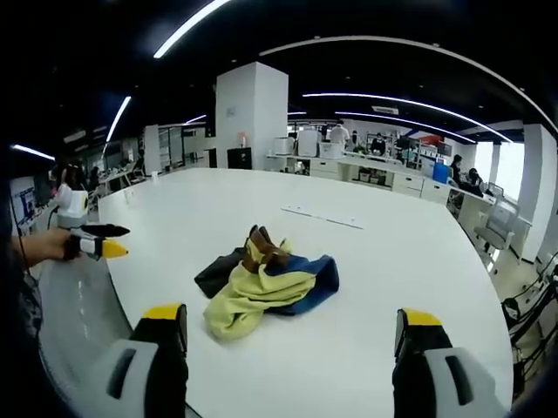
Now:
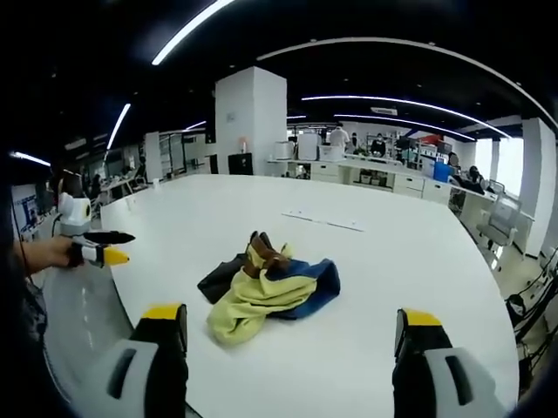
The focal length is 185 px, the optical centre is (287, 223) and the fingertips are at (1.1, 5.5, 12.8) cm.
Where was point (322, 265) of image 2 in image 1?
[322, 261]
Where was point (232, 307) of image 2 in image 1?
[229, 302]
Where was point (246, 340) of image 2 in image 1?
[243, 336]
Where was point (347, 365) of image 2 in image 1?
[346, 361]
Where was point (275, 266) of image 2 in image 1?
[274, 260]
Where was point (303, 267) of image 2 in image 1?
[303, 263]
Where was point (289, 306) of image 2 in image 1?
[287, 301]
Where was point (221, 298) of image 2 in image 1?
[219, 292]
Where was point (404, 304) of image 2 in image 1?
[403, 305]
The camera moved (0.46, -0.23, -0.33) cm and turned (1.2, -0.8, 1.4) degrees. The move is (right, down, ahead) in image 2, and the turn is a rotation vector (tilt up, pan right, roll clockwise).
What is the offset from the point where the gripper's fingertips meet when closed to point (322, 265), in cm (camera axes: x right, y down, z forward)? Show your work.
In image 1: (322, 261)
Lens distortion: small
With the camera's turn undone = (322, 261) rotated by (-1.2, 0.8, -1.4) degrees = (326, 264)
Shift in x = 326 - 322 = 4 px, too small to triangulate
Depth: about 30.0 cm
Right of the camera: about 5.9 cm
Down from the camera: about 7.0 cm
Offset = (right, down, depth) - fingertips = (5.9, 7.0, 30.0) - (1.1, 5.5, 12.8) = (4.8, 1.5, 17.2) cm
Between the fingers? no
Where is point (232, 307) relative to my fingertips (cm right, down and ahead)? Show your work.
In image 1: (229, 302)
Lens distortion: too large to triangulate
Depth: about 23.8 cm
Right of the camera: about -7.9 cm
Down from the camera: about 12.1 cm
Offset = (right, down, depth) - fingertips = (-7.9, 12.1, 23.8) - (1.1, 5.5, 12.8) = (-9.0, 6.6, 11.0) cm
Between the fingers? no
